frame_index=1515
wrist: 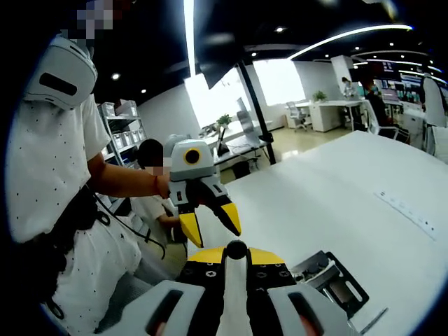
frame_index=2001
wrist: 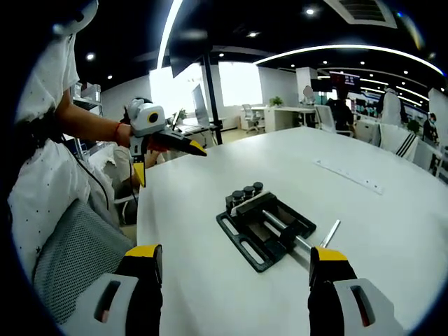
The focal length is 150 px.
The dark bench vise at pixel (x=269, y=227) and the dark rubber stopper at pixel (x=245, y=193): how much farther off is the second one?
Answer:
3.7 centimeters
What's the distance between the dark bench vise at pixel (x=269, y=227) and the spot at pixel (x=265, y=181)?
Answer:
18.3 centimeters
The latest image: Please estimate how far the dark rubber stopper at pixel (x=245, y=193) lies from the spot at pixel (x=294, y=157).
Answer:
34.2 centimeters
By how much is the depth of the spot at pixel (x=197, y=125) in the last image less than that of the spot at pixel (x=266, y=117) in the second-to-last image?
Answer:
326.7 centimeters
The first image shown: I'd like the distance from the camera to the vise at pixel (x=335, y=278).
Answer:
15.9 centimeters
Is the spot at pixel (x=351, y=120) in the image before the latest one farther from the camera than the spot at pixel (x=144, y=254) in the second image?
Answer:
yep
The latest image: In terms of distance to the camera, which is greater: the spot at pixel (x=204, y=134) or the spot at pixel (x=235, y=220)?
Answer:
the spot at pixel (x=204, y=134)
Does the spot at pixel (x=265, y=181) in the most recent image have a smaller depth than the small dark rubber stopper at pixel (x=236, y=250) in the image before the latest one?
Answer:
nope
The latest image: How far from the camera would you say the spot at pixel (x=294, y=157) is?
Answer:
52.0 centimeters
